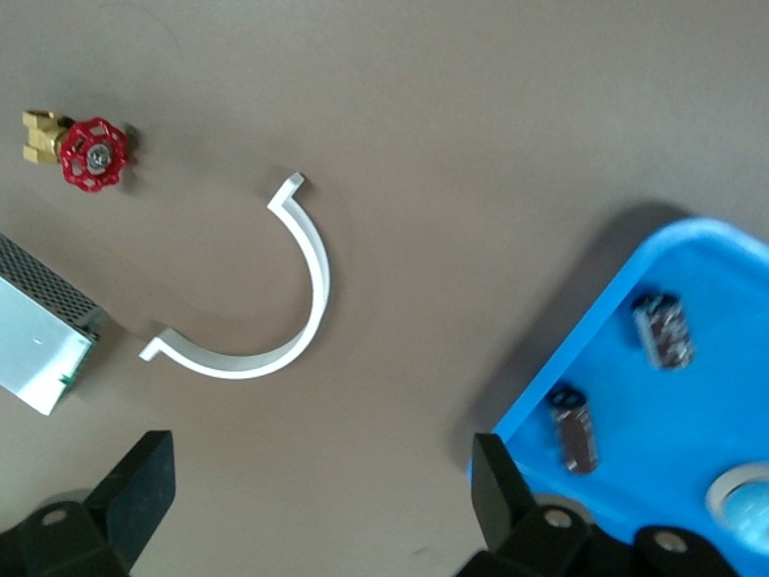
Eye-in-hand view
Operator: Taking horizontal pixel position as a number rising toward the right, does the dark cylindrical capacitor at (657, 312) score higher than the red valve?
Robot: Yes.
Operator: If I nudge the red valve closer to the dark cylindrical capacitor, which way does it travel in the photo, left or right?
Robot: Right.
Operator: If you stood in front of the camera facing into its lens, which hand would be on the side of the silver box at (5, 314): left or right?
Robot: Right.
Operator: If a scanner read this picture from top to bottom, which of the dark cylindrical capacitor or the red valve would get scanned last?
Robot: The dark cylindrical capacitor.
